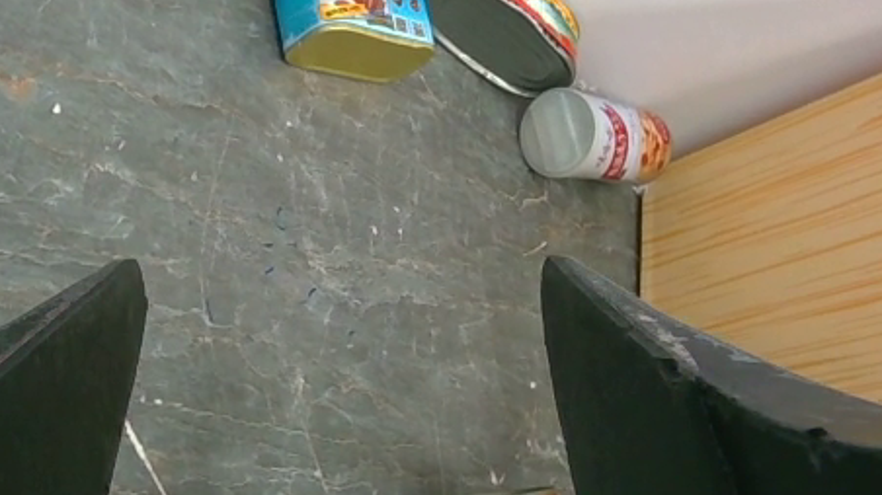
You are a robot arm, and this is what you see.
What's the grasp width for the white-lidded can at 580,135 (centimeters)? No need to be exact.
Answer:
6
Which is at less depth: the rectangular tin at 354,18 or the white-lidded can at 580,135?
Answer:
rectangular tin
